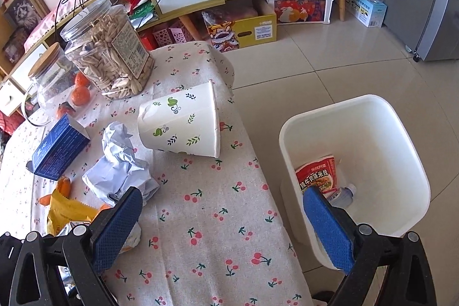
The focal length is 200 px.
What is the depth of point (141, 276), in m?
0.160
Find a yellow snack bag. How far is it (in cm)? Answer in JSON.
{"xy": [63, 210], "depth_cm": 17.9}
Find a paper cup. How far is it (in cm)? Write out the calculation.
Pixel: (179, 122)
Opposite edges: (179, 91), (179, 152)
Apparent size = 152 − 91 = 61 px
Physical size ≈ 6.3 cm
Distance from the camera = focal length × physical size ÷ apparent size = 200 × 6.3 ÷ 61 = 20.7 cm
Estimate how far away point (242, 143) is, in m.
0.222
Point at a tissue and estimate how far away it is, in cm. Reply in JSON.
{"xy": [117, 171], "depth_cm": 18.2}
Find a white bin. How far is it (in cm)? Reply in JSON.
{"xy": [362, 130], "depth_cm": 32.6}
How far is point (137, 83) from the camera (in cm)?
27.7
